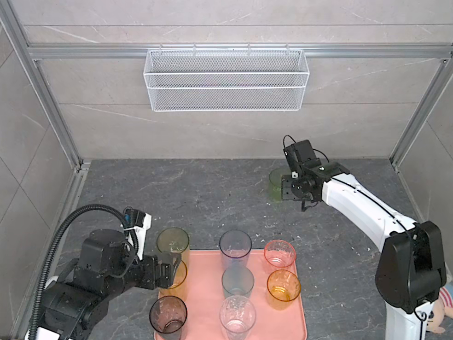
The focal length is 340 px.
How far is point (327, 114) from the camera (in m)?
1.125
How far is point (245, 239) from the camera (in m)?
0.863
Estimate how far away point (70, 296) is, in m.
0.478
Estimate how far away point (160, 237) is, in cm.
86.6
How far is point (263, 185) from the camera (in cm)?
116.6
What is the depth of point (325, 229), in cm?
104.6
